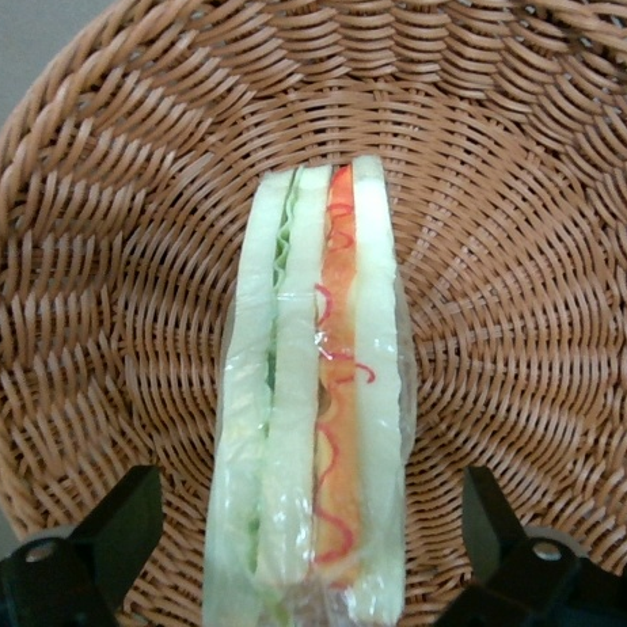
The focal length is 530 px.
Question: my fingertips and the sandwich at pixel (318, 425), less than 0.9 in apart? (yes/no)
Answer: No

